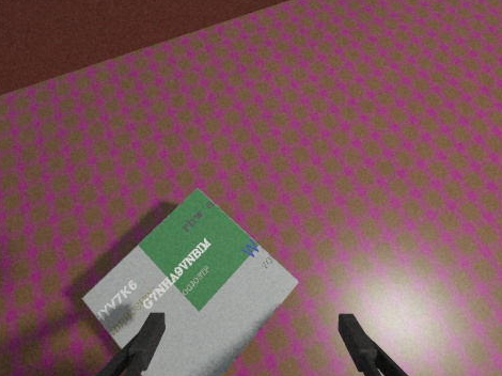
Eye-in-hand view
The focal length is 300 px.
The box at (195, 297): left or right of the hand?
left

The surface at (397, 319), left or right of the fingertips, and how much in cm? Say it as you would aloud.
twelve centimetres right

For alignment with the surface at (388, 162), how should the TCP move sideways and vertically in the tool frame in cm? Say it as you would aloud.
fourteen centimetres right / seven centimetres up

